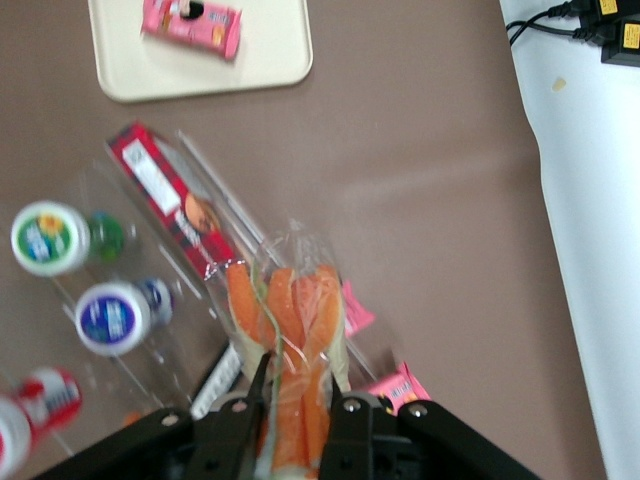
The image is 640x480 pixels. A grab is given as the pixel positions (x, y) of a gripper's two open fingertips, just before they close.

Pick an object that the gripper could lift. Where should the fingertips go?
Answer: [[108, 273], [142, 354]]

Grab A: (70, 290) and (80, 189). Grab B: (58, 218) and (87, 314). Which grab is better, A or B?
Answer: A

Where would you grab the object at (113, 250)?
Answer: [[67, 284], [69, 194]]

